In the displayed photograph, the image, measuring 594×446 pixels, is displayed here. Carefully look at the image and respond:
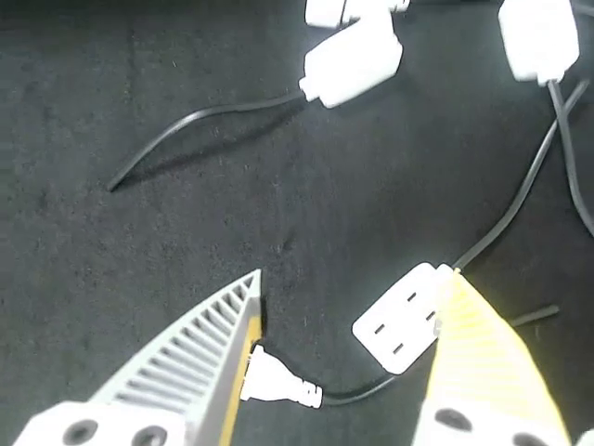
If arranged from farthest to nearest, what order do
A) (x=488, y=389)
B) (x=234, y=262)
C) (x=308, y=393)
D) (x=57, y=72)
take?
(x=57, y=72) → (x=234, y=262) → (x=308, y=393) → (x=488, y=389)

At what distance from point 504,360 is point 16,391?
232mm

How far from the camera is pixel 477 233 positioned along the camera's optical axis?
0.224 metres

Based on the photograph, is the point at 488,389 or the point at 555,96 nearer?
the point at 488,389

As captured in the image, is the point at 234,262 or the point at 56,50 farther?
the point at 56,50

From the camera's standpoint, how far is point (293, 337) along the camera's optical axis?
21.5cm

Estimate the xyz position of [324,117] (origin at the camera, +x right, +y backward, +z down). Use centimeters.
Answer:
(2.1, -24.2, -5.7)

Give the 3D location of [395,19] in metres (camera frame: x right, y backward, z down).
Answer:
(0.065, -0.254, -0.118)

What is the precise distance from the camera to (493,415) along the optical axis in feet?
0.243

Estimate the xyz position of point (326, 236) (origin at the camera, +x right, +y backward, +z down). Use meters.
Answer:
(0.021, -0.226, 0.010)

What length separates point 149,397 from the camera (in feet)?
0.265

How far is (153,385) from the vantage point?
3.29 inches

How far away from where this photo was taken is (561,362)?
0.207 m

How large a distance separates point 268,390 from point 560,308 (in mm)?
151

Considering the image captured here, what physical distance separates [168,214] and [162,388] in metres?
0.160

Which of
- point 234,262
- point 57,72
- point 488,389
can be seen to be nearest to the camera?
point 488,389

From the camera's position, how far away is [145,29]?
0.260m

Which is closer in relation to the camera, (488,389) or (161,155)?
(488,389)

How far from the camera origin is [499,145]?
0.768 ft

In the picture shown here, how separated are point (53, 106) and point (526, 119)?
0.273 metres

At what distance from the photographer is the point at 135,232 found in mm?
232

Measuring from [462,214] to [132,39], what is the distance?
8.63 inches

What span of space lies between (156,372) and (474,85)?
232mm
